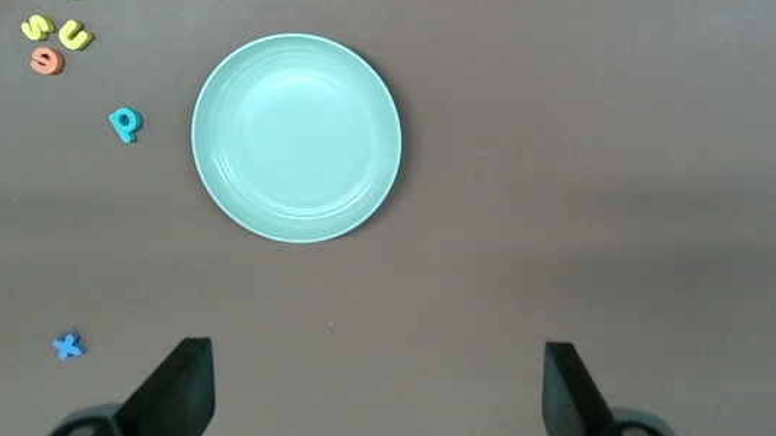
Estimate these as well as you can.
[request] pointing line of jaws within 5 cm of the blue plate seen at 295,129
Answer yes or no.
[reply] no
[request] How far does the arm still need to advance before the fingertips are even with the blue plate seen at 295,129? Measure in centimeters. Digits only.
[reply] 39
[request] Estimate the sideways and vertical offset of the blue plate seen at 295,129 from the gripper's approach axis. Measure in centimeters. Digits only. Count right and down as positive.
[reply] (-11, -4)
